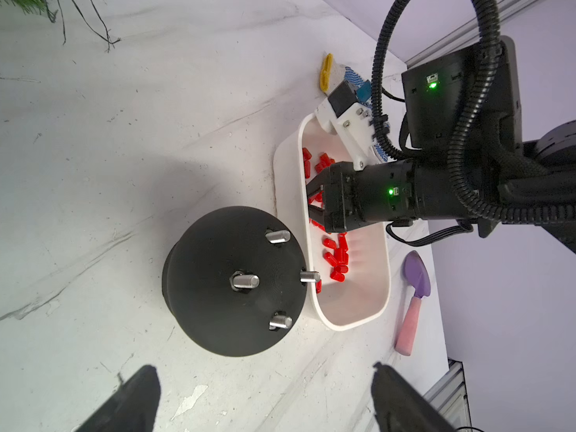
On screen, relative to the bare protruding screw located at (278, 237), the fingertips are lower.
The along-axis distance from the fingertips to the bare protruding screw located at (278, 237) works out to 10.7 centimeters.
